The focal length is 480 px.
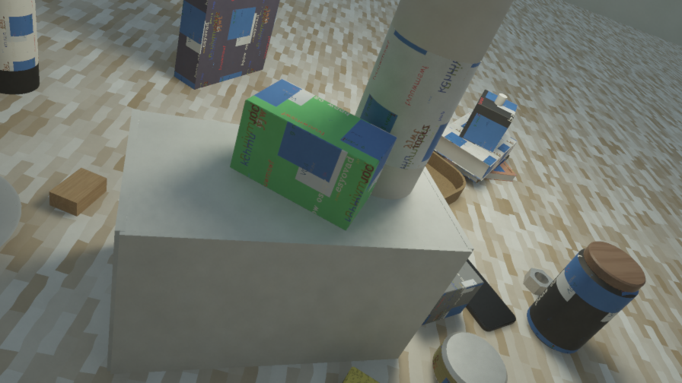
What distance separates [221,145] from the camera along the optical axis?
46.7 cm

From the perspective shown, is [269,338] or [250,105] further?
[269,338]

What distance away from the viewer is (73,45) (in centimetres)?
88.4

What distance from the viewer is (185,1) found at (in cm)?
82.6

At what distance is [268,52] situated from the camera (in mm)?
1136

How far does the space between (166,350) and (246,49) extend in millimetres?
675

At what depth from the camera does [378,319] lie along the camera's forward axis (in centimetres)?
50.6

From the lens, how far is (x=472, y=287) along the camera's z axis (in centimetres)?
62.2

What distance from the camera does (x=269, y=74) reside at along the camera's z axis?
1.048 m

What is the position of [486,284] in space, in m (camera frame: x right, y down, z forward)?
(0.220, 0.141, 0.723)

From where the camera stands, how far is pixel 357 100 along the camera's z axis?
1.091 metres

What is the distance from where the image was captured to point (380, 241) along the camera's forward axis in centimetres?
43.3

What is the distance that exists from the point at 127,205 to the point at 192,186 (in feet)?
0.187

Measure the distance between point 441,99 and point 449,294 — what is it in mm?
282

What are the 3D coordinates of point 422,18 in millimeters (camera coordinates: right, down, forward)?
(66, -140, 386)

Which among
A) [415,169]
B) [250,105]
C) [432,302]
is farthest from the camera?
[432,302]

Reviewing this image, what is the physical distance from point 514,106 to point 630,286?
1.581 ft

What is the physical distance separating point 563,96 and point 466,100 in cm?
54.0

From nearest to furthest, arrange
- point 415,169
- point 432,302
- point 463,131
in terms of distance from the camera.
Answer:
point 415,169
point 432,302
point 463,131

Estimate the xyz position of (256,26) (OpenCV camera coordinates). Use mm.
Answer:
(-169, -328, 950)

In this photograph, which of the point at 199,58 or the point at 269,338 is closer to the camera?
the point at 269,338

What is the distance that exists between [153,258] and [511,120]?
29.22 inches

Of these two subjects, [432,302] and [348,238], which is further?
[432,302]
